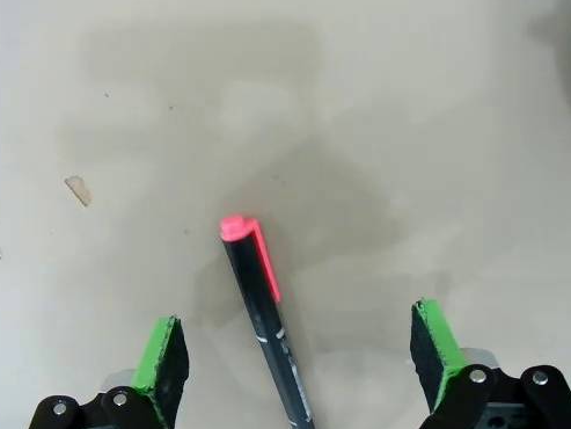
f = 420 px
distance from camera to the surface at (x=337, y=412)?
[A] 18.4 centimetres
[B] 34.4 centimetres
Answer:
A
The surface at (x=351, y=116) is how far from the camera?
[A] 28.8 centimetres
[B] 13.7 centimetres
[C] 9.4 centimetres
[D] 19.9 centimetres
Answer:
B
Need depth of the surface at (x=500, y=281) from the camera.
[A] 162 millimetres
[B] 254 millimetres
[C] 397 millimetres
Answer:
A
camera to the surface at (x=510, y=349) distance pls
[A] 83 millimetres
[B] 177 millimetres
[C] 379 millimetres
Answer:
B
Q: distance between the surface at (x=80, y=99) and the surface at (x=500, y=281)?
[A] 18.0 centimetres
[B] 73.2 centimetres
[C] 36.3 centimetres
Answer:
A
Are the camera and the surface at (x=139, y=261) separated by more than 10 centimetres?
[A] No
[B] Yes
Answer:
B
